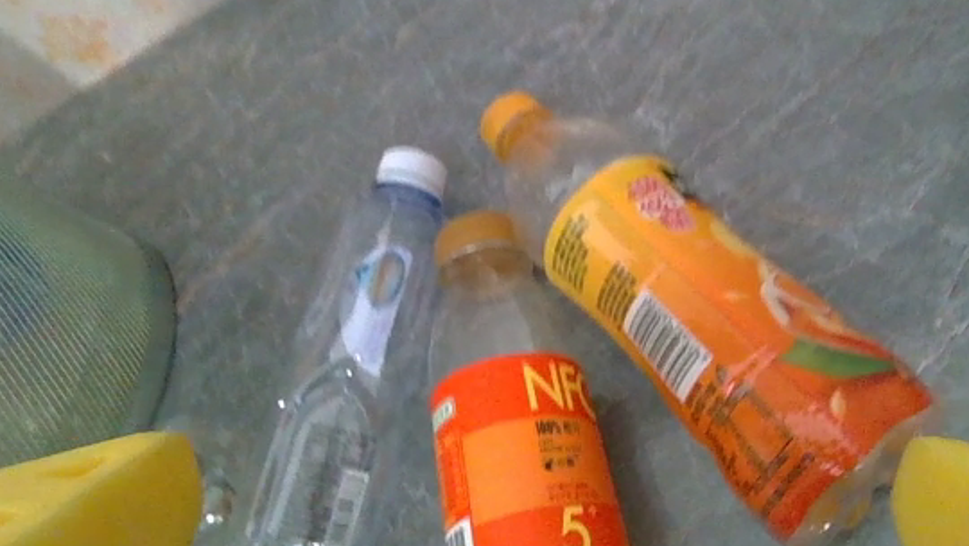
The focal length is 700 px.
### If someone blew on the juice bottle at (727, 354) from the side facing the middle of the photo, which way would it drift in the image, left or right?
Right.

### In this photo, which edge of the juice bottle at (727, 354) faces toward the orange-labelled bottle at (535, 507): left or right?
Left.

